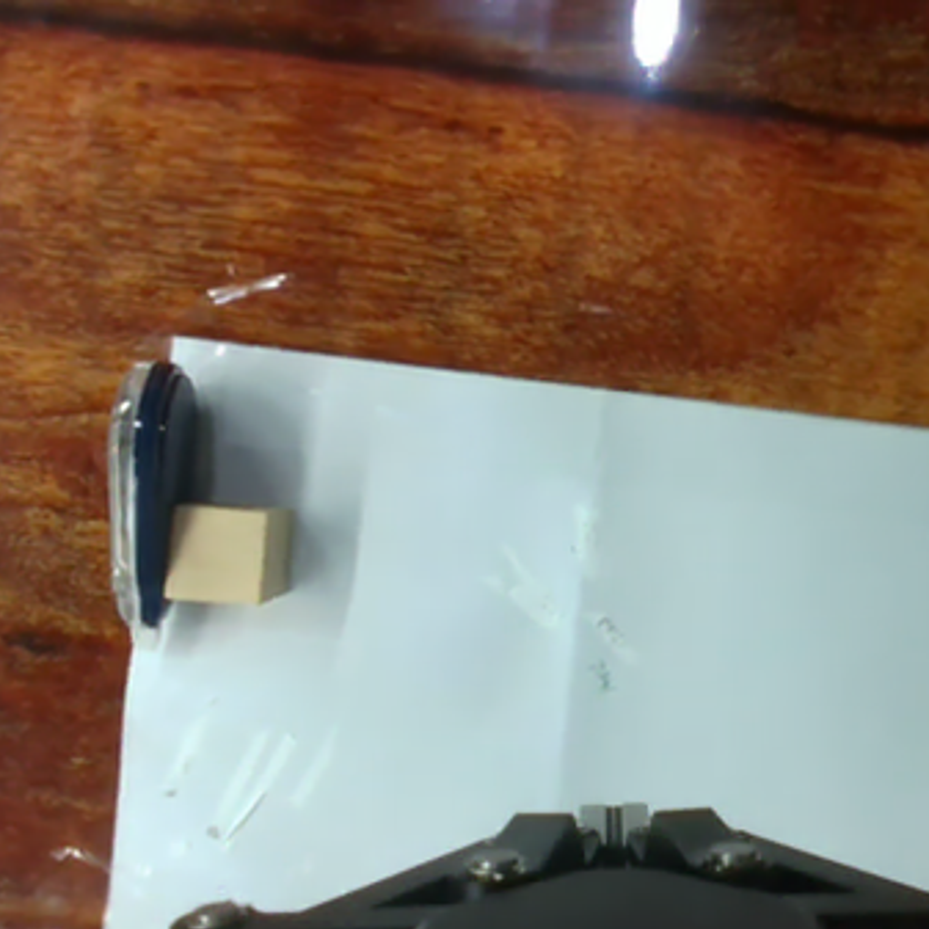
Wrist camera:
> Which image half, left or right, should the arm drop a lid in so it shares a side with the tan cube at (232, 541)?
left
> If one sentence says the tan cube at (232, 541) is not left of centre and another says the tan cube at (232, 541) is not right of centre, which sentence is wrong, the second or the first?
the first
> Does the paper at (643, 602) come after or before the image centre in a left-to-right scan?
after
